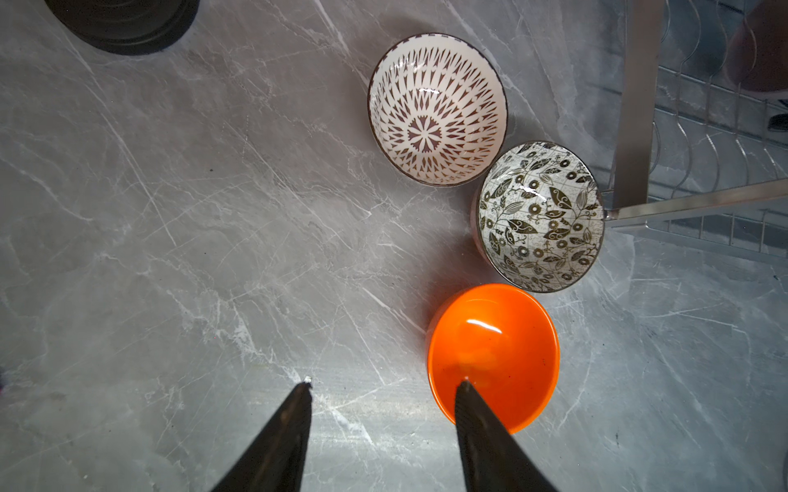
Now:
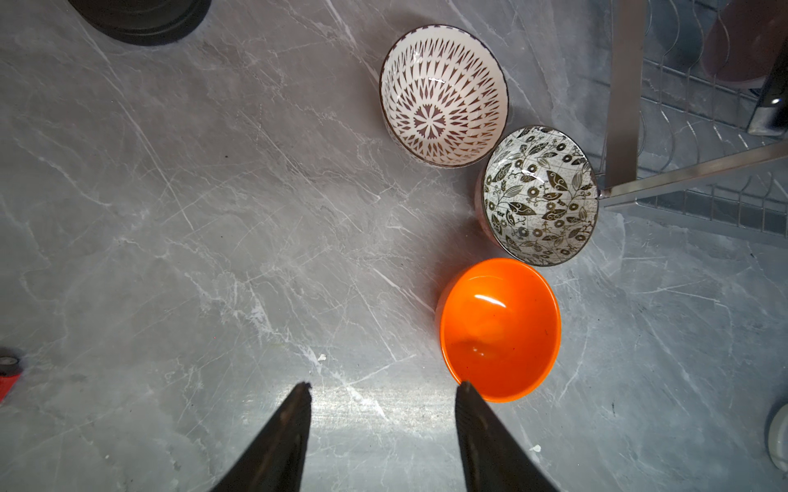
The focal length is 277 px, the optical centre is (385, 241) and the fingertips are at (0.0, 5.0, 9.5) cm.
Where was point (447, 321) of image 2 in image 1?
[437, 347]
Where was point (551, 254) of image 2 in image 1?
[552, 278]
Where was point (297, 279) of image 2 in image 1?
[283, 298]
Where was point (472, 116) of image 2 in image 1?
[470, 129]
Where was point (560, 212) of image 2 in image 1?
[563, 232]
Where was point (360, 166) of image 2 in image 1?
[350, 180]
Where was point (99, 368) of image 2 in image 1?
[79, 386]
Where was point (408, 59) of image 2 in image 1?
[401, 69]
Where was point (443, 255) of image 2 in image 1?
[437, 274]
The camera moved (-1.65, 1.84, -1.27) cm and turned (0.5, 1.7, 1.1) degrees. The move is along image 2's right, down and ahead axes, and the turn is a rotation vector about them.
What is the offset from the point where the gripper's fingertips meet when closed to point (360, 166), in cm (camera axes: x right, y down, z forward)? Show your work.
Match in image 1: (350, 180)
Lens distortion: small
With the camera's turn undone = (350, 180) rotated by (-0.5, -1.7, -1.1) degrees = (341, 183)
Shift in x = 341 - 360 = -19 px
Pixels from centre = 341 - 385 = -44 px
Depth = (focal length * move right - pixels from centre * move ahead) / shift = (277 * (-1.65) - (-44) * (-1.27)) / (-19) = (-457.05 - 55.88) / (-19) = -512.93 / (-19) = 27.0 cm
Right of the camera ~ -2.5 cm
Down from the camera ~ -6.9 cm
Offset = (right, down, depth) - fingertips = (-2.5, -6.9, 27.0) - (0.0, 5.0, 9.5) = (-2.5, -11.9, 17.5) cm
Is that point where the fingertips would close? no
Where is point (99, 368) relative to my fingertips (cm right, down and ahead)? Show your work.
Match in image 1: (79, 386)
Lens distortion: small
With the camera's turn undone = (79, 386) rotated by (-0.5, -1.7, -1.1) degrees = (62, 400)
Shift in x = 62 - 99 = -37 px
Pixels from centre = 62 - 385 = -323 px
Depth = (focal length * move right - pixels from centre * move ahead) / shift = (277 * (-1.65) - (-323) * (-1.27)) / (-37) = (-457.05 - 410.21) / (-37) = -867.26 / (-37) = 23.4 cm
Right of the camera ~ -24.2 cm
Down from the camera ~ 10.1 cm
Offset = (right, down, depth) - fingertips = (-24.2, 10.1, 23.4) - (0.0, 5.0, 9.5) = (-24.2, 5.1, 13.9) cm
Is that point where the fingertips would close? no
